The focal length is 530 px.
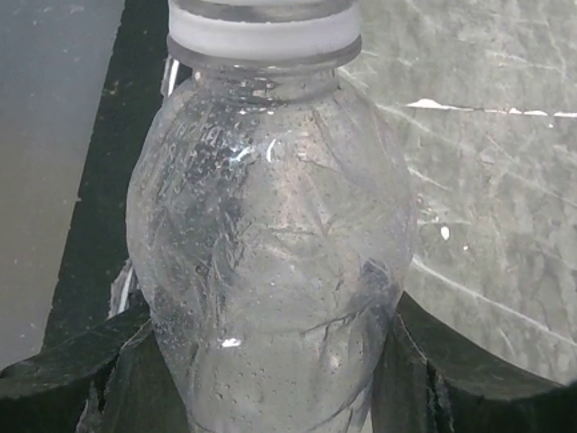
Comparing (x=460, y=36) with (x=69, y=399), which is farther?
(x=460, y=36)

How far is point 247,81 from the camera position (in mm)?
78

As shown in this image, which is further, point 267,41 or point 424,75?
point 424,75

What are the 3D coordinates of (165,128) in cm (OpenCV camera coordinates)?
(-2.0, -1.5, 8.7)

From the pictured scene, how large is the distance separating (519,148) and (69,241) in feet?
1.000

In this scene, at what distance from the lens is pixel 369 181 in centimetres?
8.9

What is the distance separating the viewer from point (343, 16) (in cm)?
7.7

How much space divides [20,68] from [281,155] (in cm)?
40.4

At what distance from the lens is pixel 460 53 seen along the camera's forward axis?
0.350 meters

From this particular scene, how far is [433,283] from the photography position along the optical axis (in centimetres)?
31.6

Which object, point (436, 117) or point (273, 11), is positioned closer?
point (273, 11)

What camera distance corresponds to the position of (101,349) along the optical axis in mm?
88

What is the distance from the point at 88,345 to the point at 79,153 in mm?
321

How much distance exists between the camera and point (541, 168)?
32.1 centimetres

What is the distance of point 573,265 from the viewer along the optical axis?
30.3cm

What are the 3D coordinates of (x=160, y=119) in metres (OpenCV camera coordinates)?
(-0.022, -0.017, 0.090)

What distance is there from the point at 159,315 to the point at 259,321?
2.0 cm

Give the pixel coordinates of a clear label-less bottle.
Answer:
[272, 284]
